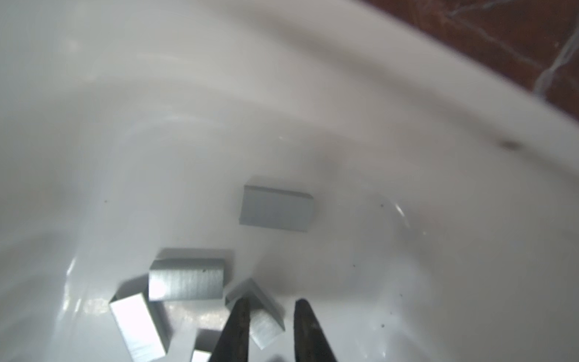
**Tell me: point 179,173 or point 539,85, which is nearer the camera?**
It's point 179,173.

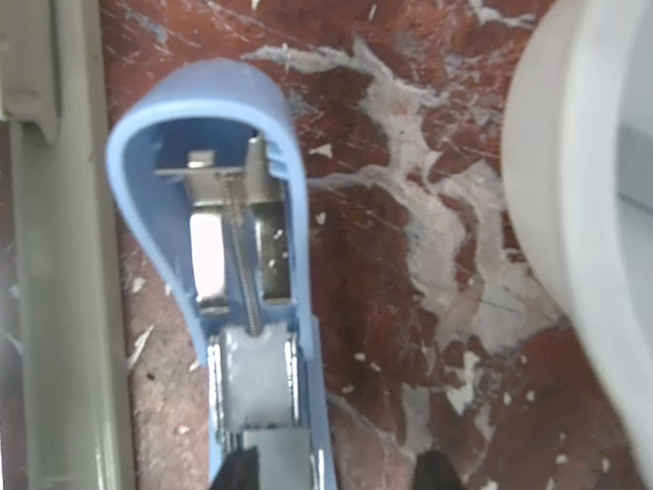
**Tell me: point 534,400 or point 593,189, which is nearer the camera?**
It's point 593,189.

